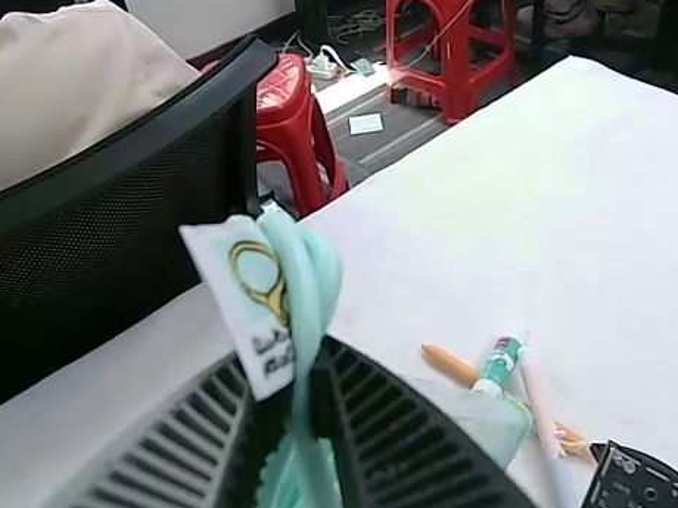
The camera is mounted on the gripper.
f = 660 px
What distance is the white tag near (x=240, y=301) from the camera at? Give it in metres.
about 0.116 m
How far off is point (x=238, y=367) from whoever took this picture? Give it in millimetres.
about 118 mm
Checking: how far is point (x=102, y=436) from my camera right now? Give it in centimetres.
about 53.5 cm
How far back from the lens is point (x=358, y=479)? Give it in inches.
about 3.8 in
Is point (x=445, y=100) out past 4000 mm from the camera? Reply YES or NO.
NO
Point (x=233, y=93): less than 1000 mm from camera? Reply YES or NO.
YES
